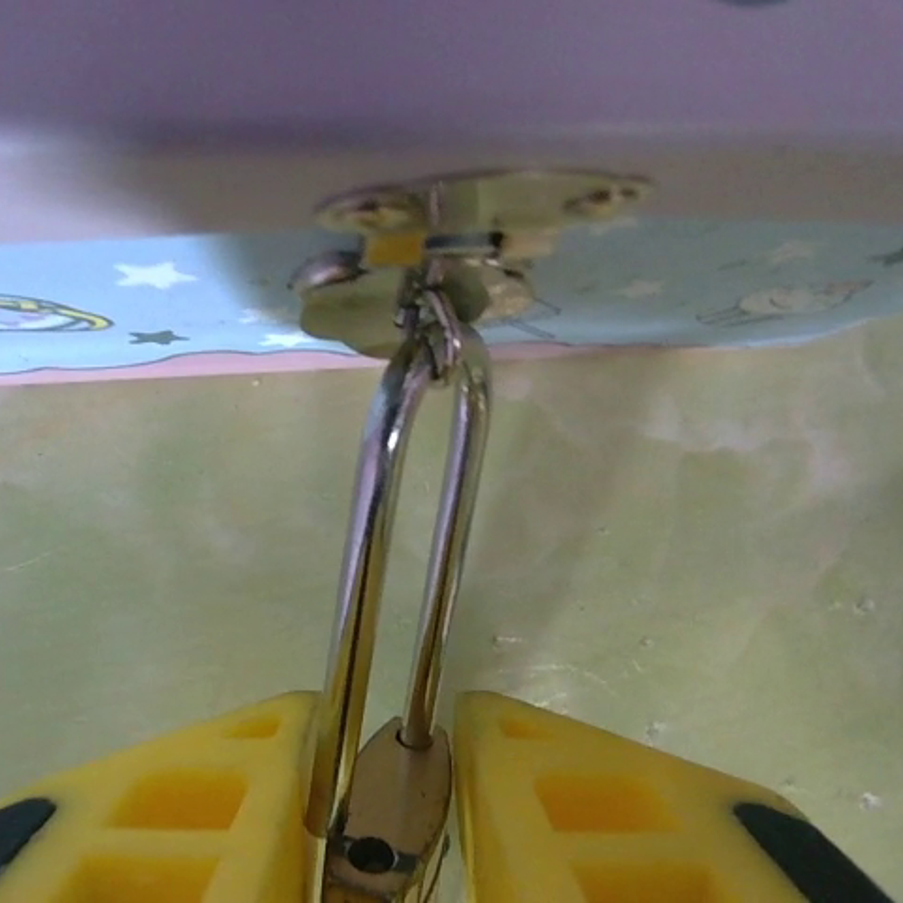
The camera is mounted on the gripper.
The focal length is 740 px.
To line the gripper up with the tin @ (6,330), it should move 0.040 meters left and 0.046 meters up.
To touch the padlock @ (384,806), the robot must shift its gripper 0.001 meters left, 0.007 meters down and 0.013 meters back.
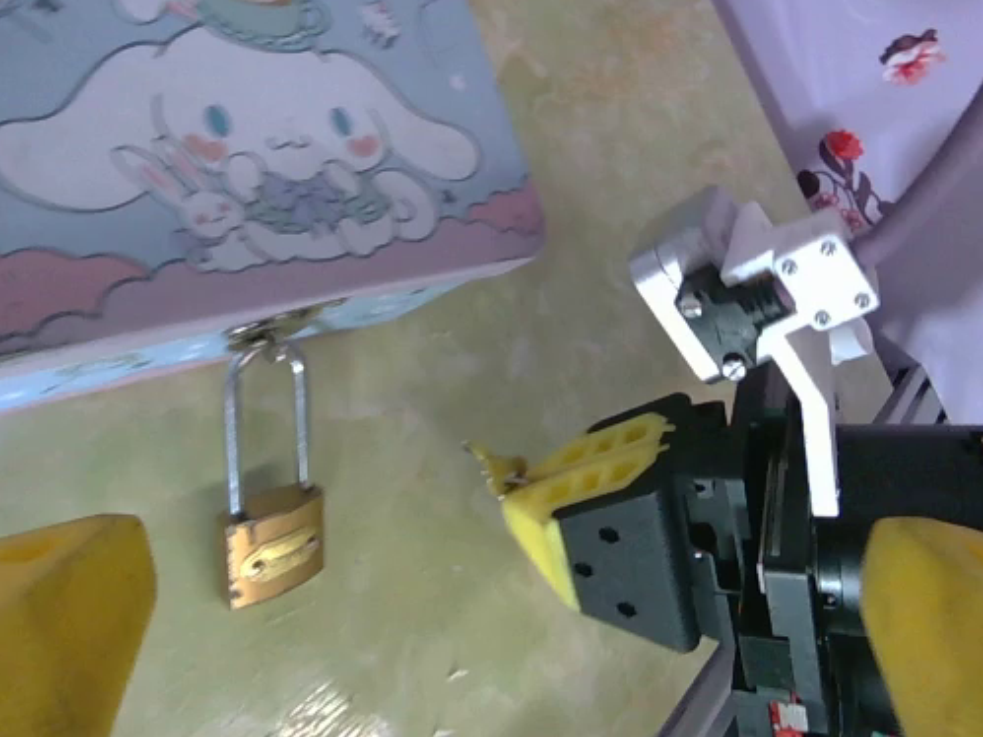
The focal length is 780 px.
To line the gripper up with the small brass padlock @ (270,533), it should move 0.064 meters left and 0.092 meters down.
To touch the pale-blue cartoon tin @ (164,89), the robot must shift its gripper 0.077 meters left, 0.023 meters up and 0.098 meters forward.
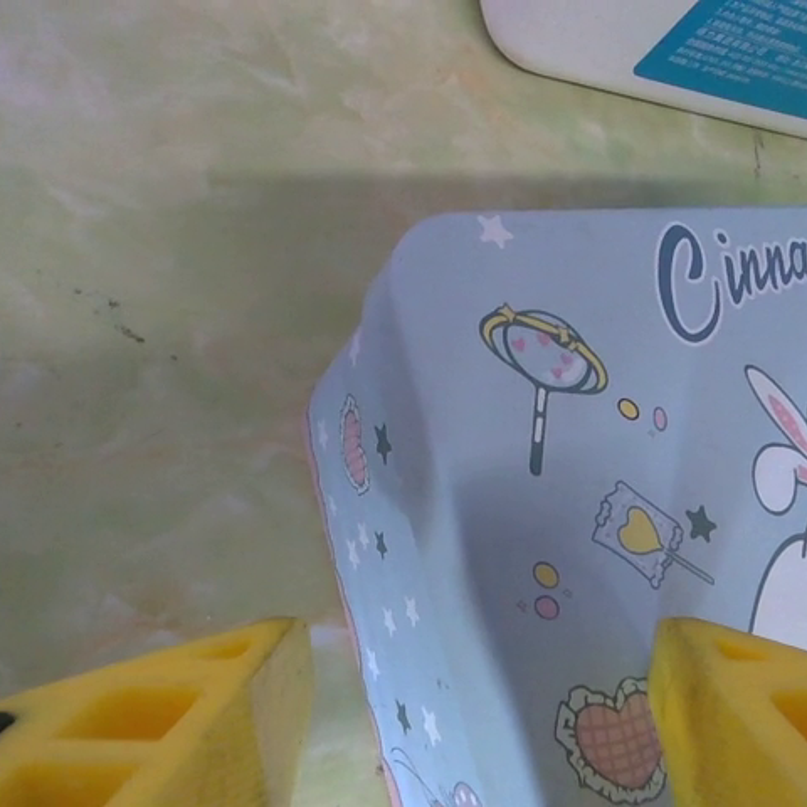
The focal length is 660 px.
To line the gripper up with the pale-blue cartoon tin @ (742,437), it should move 0.046 meters right and 0.011 meters up.
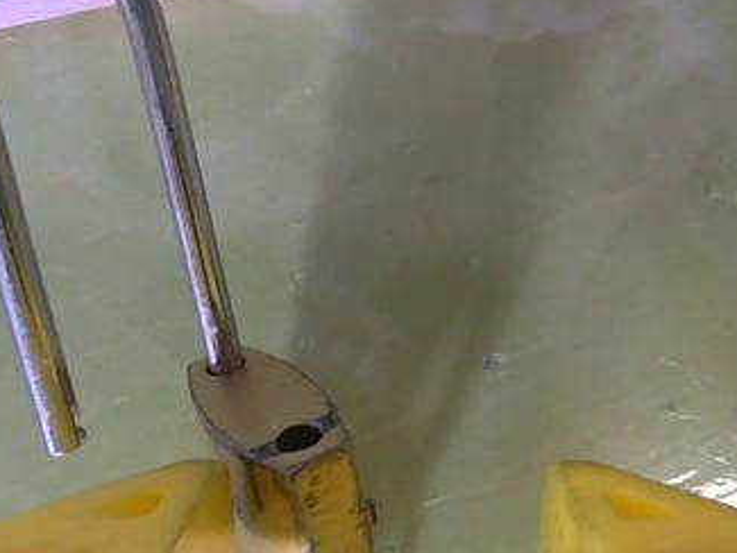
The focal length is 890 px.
To line the gripper up with the padlock @ (302,522), it should move 0.008 meters left and 0.001 meters down.
